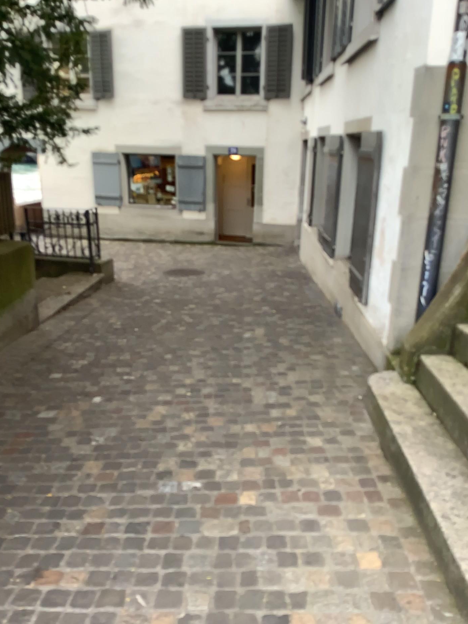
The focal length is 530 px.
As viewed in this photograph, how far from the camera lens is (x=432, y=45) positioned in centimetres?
319

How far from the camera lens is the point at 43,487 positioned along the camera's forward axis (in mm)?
2689

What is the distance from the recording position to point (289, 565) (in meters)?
2.12

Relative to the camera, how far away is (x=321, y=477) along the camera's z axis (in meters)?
2.71

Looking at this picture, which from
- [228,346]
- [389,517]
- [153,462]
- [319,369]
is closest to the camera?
[389,517]

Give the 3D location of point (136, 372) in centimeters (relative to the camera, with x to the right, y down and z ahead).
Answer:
(-80, 49, 431)

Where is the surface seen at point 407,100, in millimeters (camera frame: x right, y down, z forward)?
(1162, -1418, 3534)

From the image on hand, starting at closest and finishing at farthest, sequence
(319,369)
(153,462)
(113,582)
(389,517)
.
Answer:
1. (113,582)
2. (389,517)
3. (153,462)
4. (319,369)

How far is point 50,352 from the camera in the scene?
15.9 ft

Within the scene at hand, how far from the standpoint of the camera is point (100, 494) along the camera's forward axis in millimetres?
2612

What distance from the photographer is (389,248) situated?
400 centimetres

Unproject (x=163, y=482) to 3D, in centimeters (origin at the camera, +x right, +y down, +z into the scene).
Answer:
(-36, 87, 271)

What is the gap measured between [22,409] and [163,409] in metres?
0.96

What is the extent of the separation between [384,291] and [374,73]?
208cm

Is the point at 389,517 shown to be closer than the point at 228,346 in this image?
Yes

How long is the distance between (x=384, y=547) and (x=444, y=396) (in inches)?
38.4

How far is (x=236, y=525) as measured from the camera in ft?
7.78

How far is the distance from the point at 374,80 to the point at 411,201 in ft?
5.57

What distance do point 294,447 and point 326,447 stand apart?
0.60 feet

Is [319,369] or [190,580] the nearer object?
[190,580]

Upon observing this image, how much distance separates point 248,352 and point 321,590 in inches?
111

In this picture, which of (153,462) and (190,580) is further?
(153,462)

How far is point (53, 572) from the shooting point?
2.10 metres
